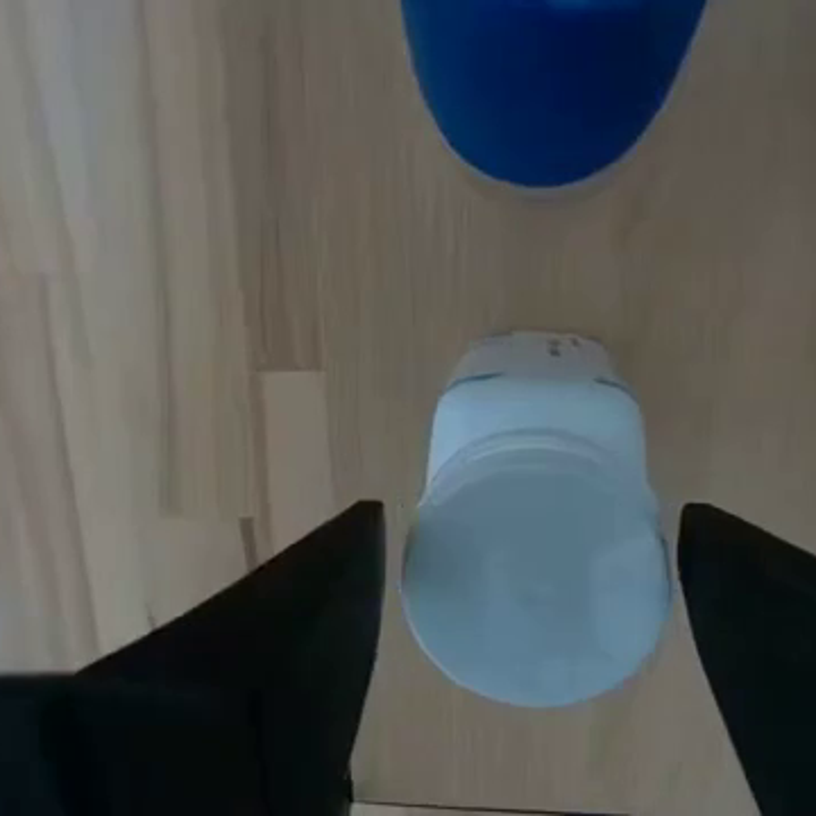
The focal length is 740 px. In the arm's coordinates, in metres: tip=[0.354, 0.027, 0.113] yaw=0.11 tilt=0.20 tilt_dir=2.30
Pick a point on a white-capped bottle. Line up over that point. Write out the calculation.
White-capped bottle: at (538, 551)
Spot straight below the gripper: (546, 542)
Error right in the picture: about -0.002 m
Error up in the picture: about 0.002 m
Picture right, in the arm's axes = (cos(yaw), sin(yaw)) = (cos(0.11), sin(0.11)) = (0.994, 0.110)
Picture up, in the arm's axes = (-sin(yaw), cos(yaw)) = (-0.110, 0.994)
Move = error right * picture right + error up * picture up = -0.002 * (0.994, 0.110) + 0.002 * (-0.110, 0.994) = (-0.002, 0.002) m
Goal = tip + move = (0.354, 0.027) + (-0.002, 0.002) = (0.352, 0.029) m
Distance to move = sqrt((-0.002)^2 + 0.002^2) = 0.003 m
Lined up before the move (within 0.02 m)? 0.003 < 0.02, so yes
